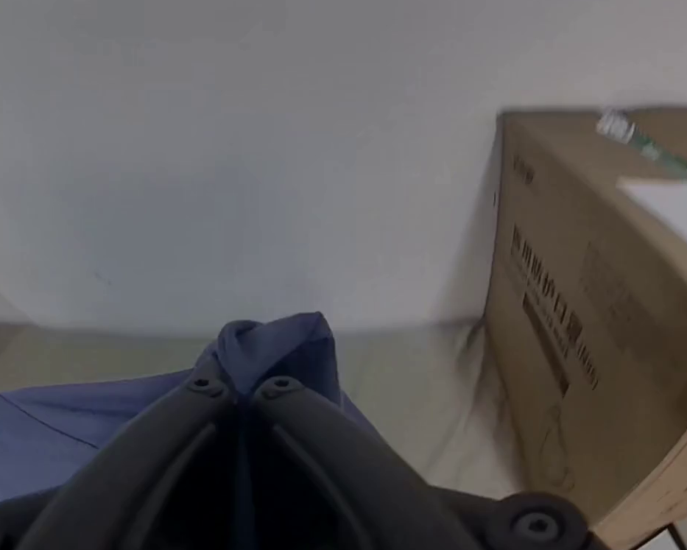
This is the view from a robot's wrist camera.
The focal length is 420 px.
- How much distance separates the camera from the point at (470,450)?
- 28.7 inches.
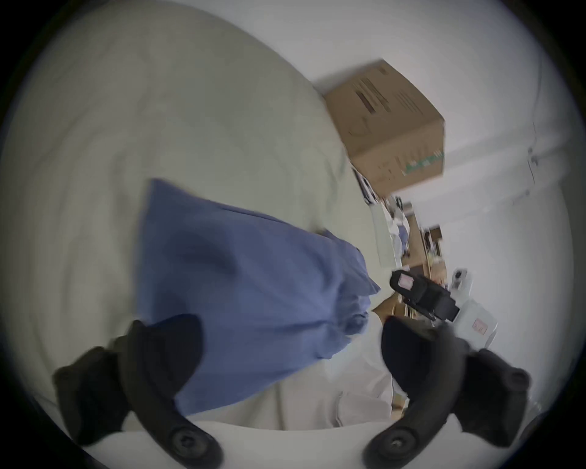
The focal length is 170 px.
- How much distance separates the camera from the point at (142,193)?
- 4.3 inches.
